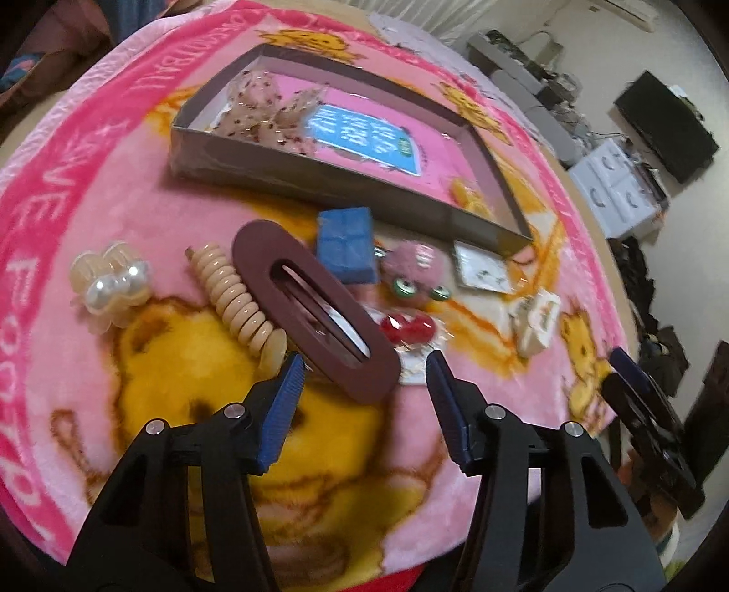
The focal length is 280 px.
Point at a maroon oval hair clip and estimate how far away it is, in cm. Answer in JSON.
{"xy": [315, 300], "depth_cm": 12.2}
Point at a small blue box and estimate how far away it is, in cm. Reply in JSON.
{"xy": [346, 243], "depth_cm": 14.6}
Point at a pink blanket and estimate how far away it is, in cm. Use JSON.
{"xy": [151, 213], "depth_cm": 12.8}
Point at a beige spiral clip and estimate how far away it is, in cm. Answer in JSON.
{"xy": [237, 300], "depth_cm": 11.5}
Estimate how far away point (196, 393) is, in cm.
10.0
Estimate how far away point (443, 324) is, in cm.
17.6
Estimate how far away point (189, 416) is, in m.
0.094
